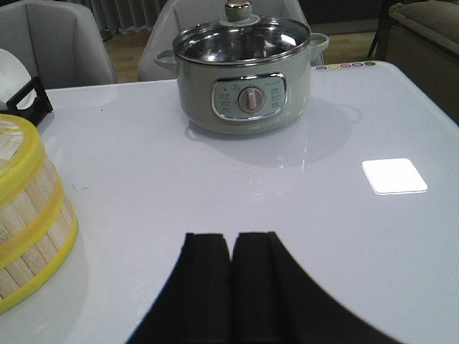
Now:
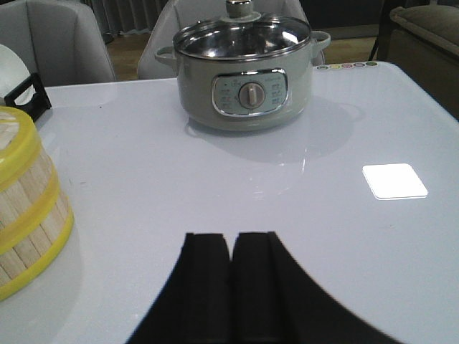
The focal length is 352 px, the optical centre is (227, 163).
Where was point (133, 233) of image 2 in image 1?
[136, 238]
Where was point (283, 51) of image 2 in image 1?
[282, 56]
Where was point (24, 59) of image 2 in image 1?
[25, 63]
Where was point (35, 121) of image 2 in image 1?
[37, 126]
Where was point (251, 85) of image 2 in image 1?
[250, 90]
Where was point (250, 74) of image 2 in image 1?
[250, 78]
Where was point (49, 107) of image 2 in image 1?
[50, 110]
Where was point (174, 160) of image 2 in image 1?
[175, 164]
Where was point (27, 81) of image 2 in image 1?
[28, 85]
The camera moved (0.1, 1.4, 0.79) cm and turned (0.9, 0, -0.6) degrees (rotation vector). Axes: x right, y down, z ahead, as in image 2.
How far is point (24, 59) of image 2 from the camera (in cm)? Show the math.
Same point in image 1: (25, 63)
Lens distortion: small
Corrected for the turn = (25, 63) rotated by (-0.9, 0, 0.6) degrees = (27, 67)
Parallax in y = 67 − 59 = 8 px, too small to triangulate
Depth ≈ 96.6 cm
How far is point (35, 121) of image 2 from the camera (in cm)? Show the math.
Same point in image 1: (37, 126)
Lens distortion: small
Corrected for the turn = (37, 126) rotated by (-0.9, 0, 0.6) degrees = (38, 130)
Parallax in y = 130 − 121 = 9 px, too small to triangulate
Depth ≈ 71.3 cm
